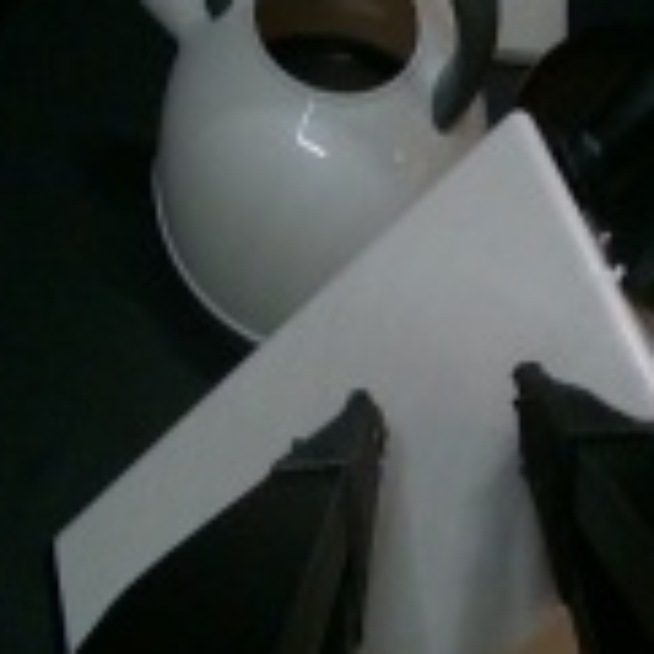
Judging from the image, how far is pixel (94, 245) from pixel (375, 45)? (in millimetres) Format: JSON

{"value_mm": 116}

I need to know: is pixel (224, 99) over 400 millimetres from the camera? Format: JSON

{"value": false}

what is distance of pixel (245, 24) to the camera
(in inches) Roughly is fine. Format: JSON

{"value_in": 11}

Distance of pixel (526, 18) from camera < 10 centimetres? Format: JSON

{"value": false}

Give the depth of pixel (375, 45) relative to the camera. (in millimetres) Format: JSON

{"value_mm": 314}

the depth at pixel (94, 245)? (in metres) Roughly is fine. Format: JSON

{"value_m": 0.32}

